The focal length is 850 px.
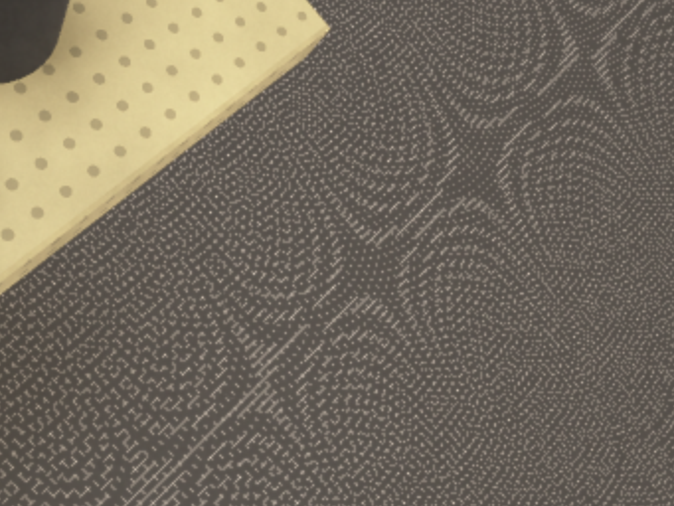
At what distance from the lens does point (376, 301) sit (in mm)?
1152

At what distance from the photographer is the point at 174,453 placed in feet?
3.206

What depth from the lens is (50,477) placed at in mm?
910

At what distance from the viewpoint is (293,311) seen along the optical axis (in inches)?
43.05

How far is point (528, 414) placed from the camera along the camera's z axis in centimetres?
121.3

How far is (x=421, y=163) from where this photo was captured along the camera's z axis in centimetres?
124.7

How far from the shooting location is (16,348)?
3.051 feet

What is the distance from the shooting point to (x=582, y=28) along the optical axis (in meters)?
1.467
